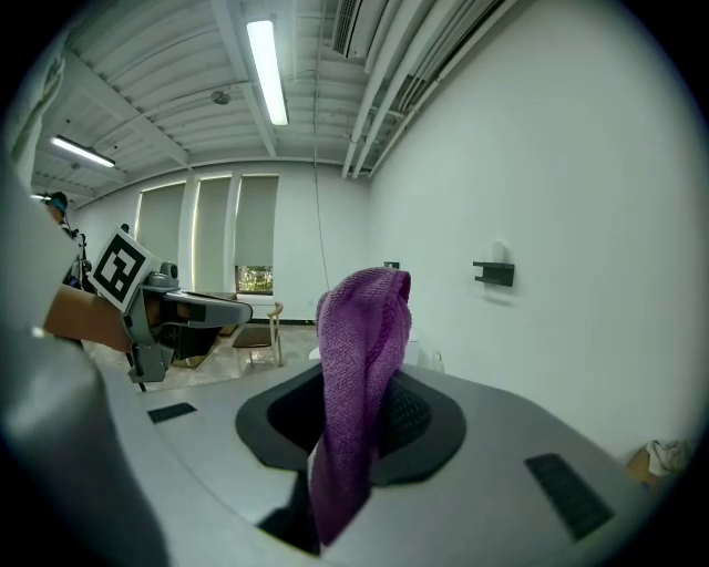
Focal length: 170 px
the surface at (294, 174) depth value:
2.40 m
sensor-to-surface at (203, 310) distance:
0.14 m
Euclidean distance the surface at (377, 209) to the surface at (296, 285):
1.69 m
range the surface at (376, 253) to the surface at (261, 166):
2.41 m
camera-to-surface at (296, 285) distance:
2.60 m
